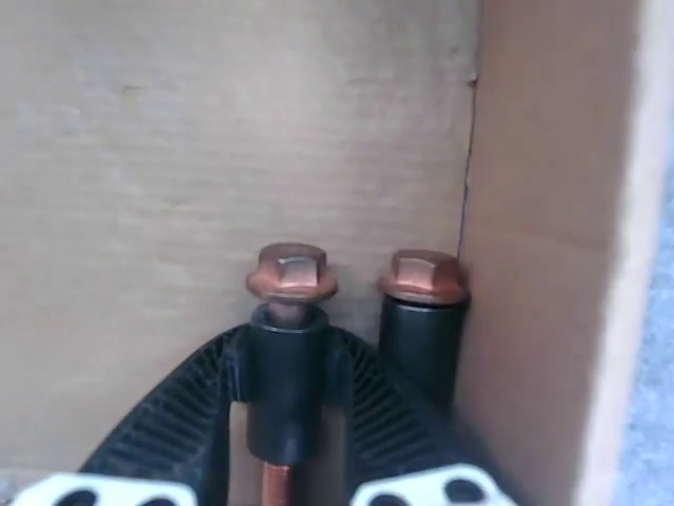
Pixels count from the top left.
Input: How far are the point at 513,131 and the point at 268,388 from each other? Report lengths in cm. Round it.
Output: 8 centimeters.
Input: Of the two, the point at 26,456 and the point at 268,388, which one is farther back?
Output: The point at 26,456.
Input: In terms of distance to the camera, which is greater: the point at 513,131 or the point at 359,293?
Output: The point at 359,293.
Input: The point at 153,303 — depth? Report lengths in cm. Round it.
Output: 14 centimeters.
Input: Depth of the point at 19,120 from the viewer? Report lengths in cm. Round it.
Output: 13 centimeters.
